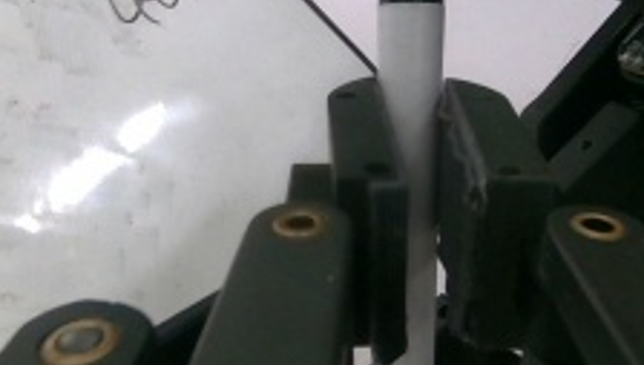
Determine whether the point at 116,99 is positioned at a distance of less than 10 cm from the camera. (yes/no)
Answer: no
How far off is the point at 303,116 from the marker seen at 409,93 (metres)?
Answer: approx. 0.141 m
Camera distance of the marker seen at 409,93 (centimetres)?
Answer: approx. 10.6 cm
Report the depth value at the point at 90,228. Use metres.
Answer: approx. 0.194 m
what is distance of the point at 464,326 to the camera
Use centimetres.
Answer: approx. 9.1 cm
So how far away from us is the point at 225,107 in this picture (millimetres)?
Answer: approx. 229 mm
